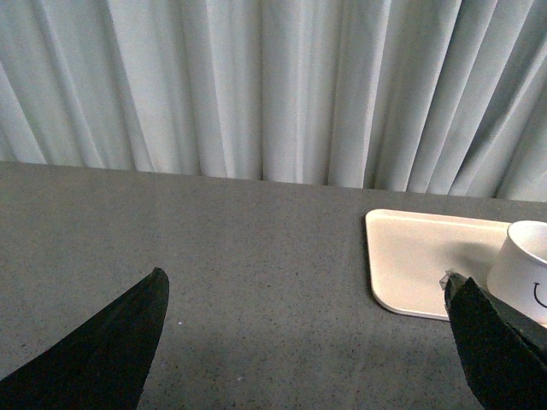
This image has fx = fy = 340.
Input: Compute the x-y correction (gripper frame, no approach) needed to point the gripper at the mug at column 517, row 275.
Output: 24.3 centimetres to the right, 16.3 centimetres down
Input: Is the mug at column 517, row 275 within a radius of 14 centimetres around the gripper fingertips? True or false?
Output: false
